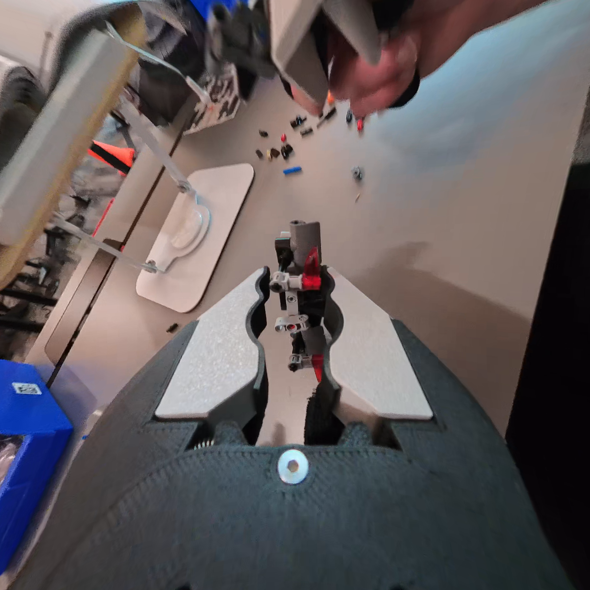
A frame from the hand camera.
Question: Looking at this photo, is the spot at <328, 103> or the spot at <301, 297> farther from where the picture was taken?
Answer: The spot at <328, 103>

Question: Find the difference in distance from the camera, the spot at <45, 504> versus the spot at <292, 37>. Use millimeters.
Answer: About 231mm

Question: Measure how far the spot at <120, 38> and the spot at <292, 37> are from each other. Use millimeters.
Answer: About 254mm

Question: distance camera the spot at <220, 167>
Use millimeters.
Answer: About 386mm

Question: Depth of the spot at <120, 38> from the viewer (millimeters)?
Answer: About 231mm

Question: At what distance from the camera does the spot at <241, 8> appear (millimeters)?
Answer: About 90mm

